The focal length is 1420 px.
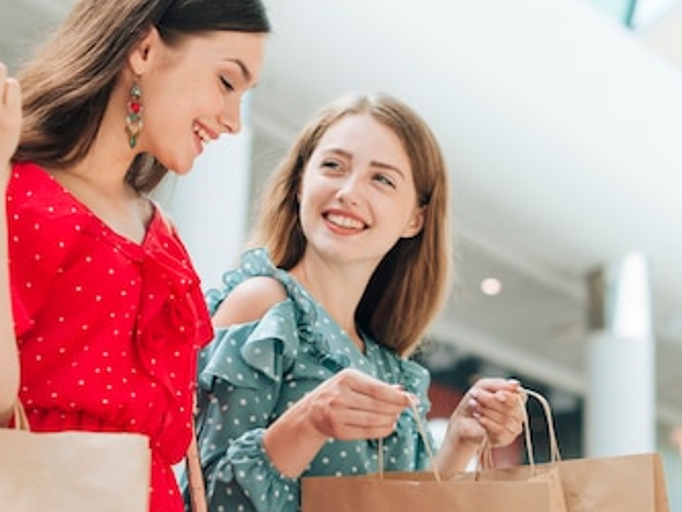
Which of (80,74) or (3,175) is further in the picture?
(80,74)

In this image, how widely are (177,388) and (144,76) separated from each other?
0.44 m

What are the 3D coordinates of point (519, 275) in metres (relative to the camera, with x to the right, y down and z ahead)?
(1.67, 0.18, 13.35)

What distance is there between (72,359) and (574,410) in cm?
1782

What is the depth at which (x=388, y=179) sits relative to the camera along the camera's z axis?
2670 millimetres

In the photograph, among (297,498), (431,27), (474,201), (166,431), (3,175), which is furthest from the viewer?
(474,201)

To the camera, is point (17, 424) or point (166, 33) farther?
point (166, 33)

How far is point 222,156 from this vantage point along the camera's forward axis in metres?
8.01

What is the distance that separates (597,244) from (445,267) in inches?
369

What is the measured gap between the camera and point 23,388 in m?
1.65

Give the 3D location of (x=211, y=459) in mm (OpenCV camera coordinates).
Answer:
(-208, 328, 2273)

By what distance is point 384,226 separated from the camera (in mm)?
2622

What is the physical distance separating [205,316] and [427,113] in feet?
25.8

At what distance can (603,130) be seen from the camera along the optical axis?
10.9 meters

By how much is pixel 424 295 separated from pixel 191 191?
5.20 meters

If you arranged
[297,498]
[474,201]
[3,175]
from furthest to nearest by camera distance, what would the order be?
[474,201] > [297,498] > [3,175]

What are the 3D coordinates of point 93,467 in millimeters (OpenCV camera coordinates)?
(-235, 201, 1335)

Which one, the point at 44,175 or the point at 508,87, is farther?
the point at 508,87

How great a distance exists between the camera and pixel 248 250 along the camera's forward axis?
2.72 meters

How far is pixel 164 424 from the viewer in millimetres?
1787

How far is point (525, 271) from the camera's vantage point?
42.4ft

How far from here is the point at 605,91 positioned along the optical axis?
11.0 metres

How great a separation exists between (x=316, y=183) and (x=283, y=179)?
0.18m
